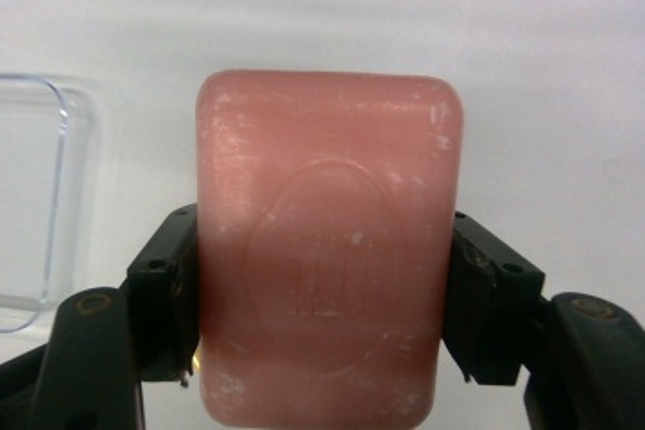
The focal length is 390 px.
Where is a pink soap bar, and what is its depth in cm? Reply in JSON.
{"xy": [330, 147], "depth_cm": 6.5}
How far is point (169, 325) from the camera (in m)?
0.066
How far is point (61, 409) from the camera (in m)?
0.043
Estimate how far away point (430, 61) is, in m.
0.201
